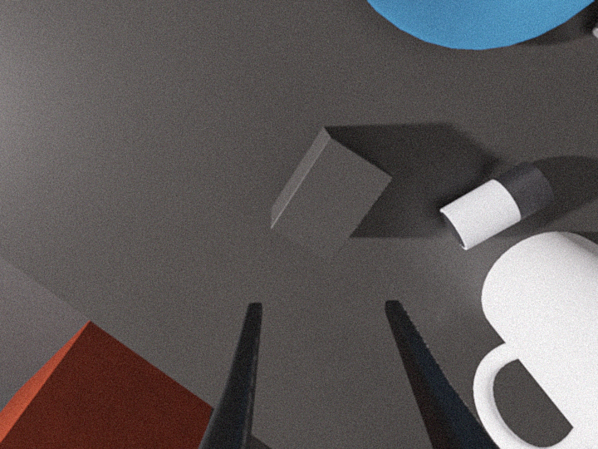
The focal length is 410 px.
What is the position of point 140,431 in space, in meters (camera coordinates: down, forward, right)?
(0.576, 1.128, -0.440)

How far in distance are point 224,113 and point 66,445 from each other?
42.12 inches

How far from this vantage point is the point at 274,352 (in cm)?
26.7

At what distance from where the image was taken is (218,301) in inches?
9.87

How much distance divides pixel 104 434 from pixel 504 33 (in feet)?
3.99

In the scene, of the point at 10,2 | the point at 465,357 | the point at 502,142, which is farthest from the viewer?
the point at 465,357

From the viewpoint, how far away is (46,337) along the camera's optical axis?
1302 mm

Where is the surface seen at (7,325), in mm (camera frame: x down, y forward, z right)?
(318, 1280, -921)

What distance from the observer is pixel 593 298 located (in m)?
0.19

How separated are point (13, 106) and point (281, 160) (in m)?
0.14

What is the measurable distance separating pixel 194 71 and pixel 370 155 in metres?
0.10

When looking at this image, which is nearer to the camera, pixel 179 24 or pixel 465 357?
pixel 179 24

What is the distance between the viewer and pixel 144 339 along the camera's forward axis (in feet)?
0.85

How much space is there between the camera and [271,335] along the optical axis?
0.26 metres

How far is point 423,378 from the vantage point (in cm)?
9.2

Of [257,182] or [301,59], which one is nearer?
[301,59]

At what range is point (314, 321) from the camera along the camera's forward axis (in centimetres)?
25.9

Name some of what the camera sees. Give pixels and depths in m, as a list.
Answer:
- mug (546, 332): 0.197 m
- block (328, 195): 0.195 m
- battery (497, 204): 0.208 m
